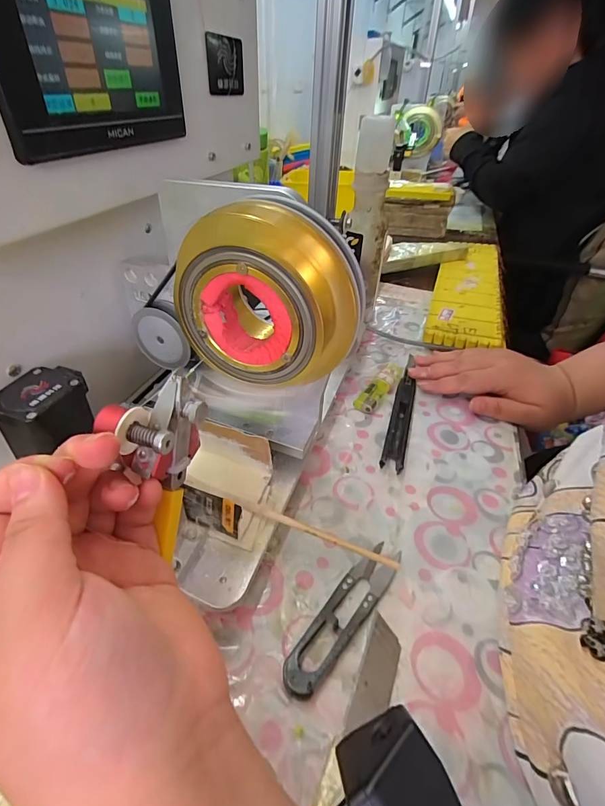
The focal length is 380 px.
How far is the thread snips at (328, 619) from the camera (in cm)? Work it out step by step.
Endpoints: (380, 564), (288, 694)
Real size ≈ 9.4 cm
Size in the image = √((380 − 288)² + (694 − 564)²) = 159 px
Depth = focal length × real size ÷ size in the image = 380 × 9.4 ÷ 159 = 22.5 cm
